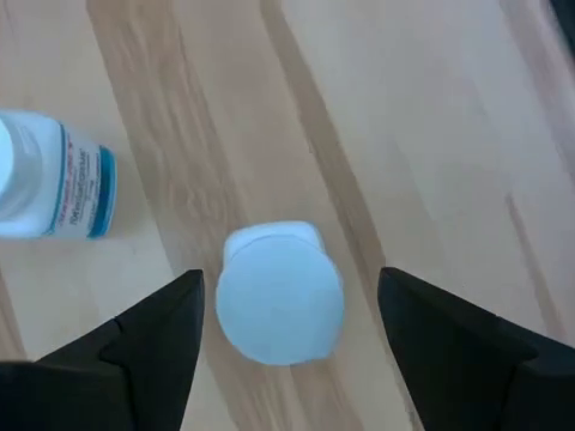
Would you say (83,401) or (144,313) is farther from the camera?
(144,313)

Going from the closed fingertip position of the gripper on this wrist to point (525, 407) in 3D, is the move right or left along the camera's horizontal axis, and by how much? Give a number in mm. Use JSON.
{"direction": "right", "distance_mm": 34}

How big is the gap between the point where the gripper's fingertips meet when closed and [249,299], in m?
0.013

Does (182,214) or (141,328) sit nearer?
(141,328)

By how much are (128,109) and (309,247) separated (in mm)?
143

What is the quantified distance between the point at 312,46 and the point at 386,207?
3.75 inches

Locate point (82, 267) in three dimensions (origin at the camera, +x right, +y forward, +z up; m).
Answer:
(-0.109, 0.197, -0.028)

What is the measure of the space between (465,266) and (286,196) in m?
0.098

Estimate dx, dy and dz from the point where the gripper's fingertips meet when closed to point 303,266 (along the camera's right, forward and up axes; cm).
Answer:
(0.4, 0.6, 0.5)

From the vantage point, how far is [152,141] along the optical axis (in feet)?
0.667

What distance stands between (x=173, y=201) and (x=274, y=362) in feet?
0.387

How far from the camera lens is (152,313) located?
0.245ft

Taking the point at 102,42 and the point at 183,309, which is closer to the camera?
the point at 183,309

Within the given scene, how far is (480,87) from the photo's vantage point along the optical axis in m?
0.213

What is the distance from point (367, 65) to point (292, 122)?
50mm

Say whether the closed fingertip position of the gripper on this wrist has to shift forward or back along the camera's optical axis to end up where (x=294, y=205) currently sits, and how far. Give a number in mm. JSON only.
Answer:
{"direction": "forward", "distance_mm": 95}

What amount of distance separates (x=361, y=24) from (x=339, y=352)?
17.4 centimetres

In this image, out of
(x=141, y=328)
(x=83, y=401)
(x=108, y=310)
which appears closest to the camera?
(x=83, y=401)

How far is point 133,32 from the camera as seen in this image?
207 millimetres

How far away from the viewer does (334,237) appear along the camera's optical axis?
0.670 feet

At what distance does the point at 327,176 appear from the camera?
0.677ft

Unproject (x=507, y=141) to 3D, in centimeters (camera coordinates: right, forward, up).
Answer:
(11.4, 21.2, 3.8)

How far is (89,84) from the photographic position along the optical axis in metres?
0.204

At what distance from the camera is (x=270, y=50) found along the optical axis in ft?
0.688

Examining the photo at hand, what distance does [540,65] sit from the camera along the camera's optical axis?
0.215 m

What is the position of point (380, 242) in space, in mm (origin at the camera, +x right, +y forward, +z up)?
(47, 205, -14)

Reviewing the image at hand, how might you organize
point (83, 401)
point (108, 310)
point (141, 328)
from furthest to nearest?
point (108, 310)
point (141, 328)
point (83, 401)
